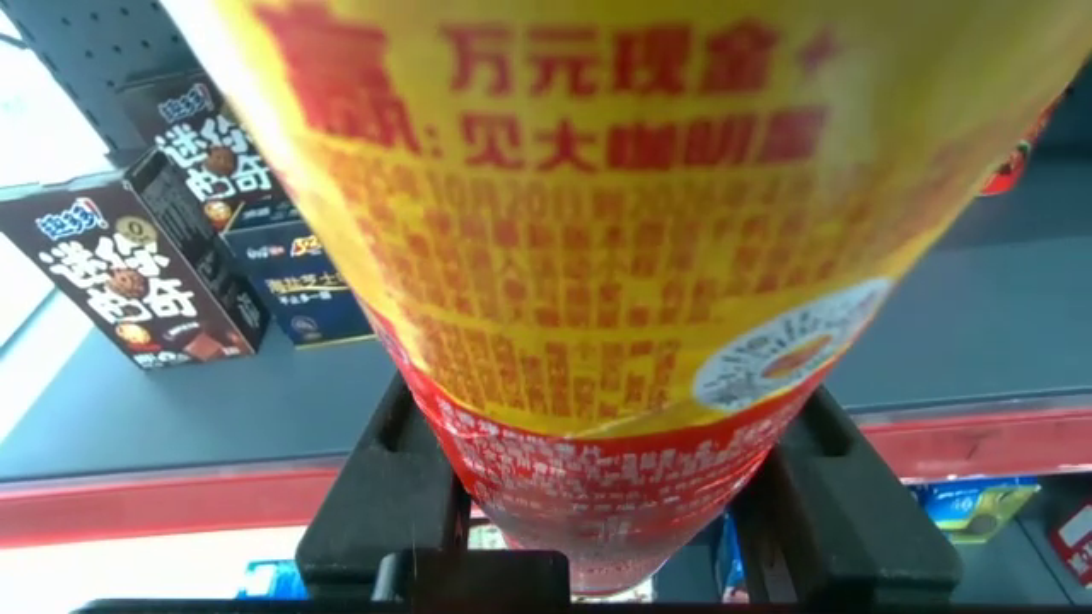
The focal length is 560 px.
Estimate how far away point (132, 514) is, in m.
0.346
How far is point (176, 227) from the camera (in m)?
0.337
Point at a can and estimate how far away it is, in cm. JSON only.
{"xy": [627, 190], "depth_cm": 3.5}
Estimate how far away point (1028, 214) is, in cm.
42.4
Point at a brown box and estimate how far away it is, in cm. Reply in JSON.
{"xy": [111, 229], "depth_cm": 32.2}
